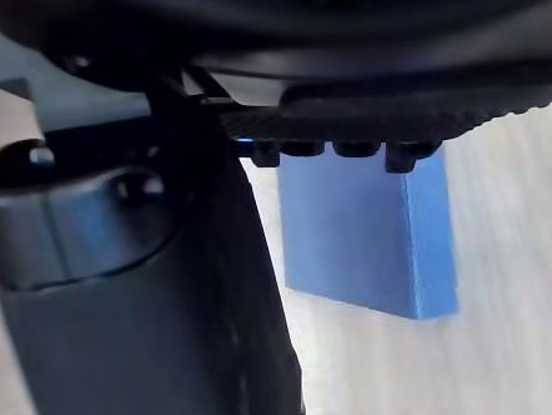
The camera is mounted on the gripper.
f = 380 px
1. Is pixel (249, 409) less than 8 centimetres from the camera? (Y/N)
Y.
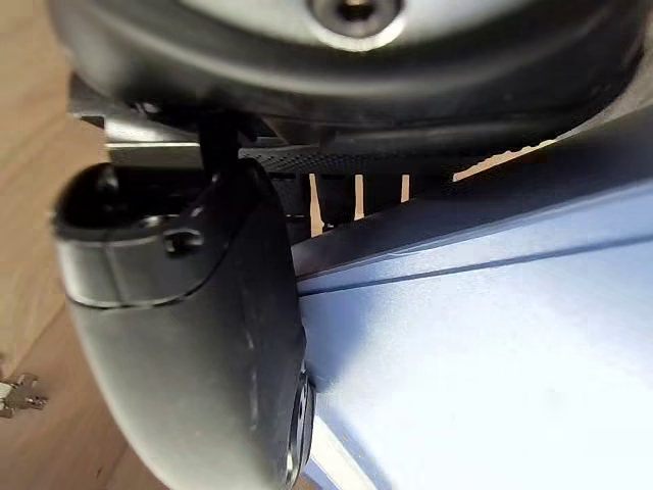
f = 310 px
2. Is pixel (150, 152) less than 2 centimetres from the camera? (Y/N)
N.
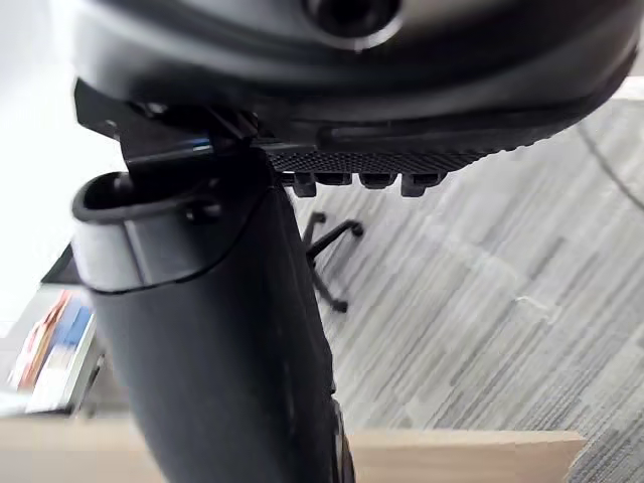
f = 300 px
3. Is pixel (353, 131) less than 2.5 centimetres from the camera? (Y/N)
N.
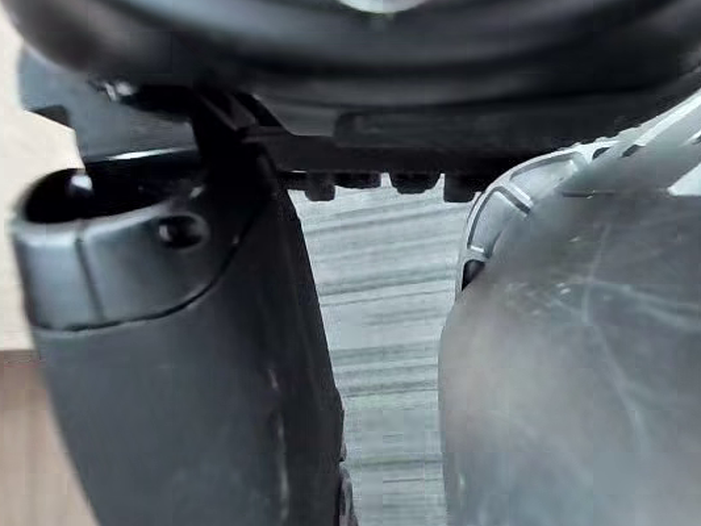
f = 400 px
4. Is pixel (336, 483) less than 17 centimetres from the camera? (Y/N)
Y.
